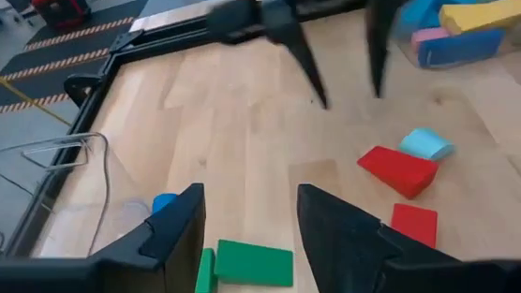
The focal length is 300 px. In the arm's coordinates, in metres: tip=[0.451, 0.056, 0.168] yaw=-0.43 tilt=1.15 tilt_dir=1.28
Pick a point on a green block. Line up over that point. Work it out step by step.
Green block: at (249, 264)
Where the gripper would land: below the image
Error right in the image ≈ -0.034 m
Error up in the image ≈ 0.047 m
Image right, in the arm's axes = (cos(yaw), sin(yaw)) = (cos(-0.43), sin(-0.43)) = (0.909, -0.417)
Image up, in the arm's axes = (-sin(yaw), cos(yaw)) = (0.417, 0.909)
Move = error right * image right + error up * image up = -0.034 * (0.909, -0.417) + 0.047 * (0.417, 0.909) = (-0.011, 0.057) m
Target = tip + move = (0.451, 0.056) + (-0.011, 0.057) = (0.440, 0.113) m
Length of the move = sqrt((-0.011)^2 + 0.057^2) = 0.058 m
Lined up already (within 0.02 m)? 0.058 >= 0.02, so no
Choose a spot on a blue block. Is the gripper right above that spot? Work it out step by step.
Blue block: at (471, 47)
Where the gripper would land: below the image
Error right in the image ≈ 0.234 m
Error up in the image ≈ 0.253 m
Image right, in the arm's axes = (cos(yaw), sin(yaw)) = (cos(-0.43), sin(-0.43)) = (0.909, -0.417)
Image up, in the arm's axes = (-sin(yaw), cos(yaw)) = (0.417, 0.909)
Move = error right * image right + error up * image up = 0.234 * (0.909, -0.417) + 0.253 * (0.417, 0.909) = (0.318, 0.132) m
Target = tip + move = (0.451, 0.056) + (0.318, 0.132) = (0.769, 0.188) m
Length of the move = sqrt(0.318^2 + 0.132^2) = 0.344 m
Lined up (within 0.02 m)? 0.344 >= 0.02, so no
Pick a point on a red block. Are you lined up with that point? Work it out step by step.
Red block: at (407, 171)
Where the gripper would land: below the image
Error right in the image ≈ 0.111 m
Error up in the image ≈ 0.107 m
Image right, in the arm's axes = (cos(yaw), sin(yaw)) = (cos(-0.43), sin(-0.43)) = (0.909, -0.417)
Image up, in the arm's axes = (-sin(yaw), cos(yaw)) = (0.417, 0.909)
Move = error right * image right + error up * image up = 0.111 * (0.909, -0.417) + 0.107 * (0.417, 0.909) = (0.146, 0.051) m
Target = tip + move = (0.451, 0.056) + (0.146, 0.051) = (0.597, 0.107) m
Length of the move = sqrt(0.146^2 + 0.051^2) = 0.155 m
Lined up (within 0.02 m)? 0.155 >= 0.02, so no
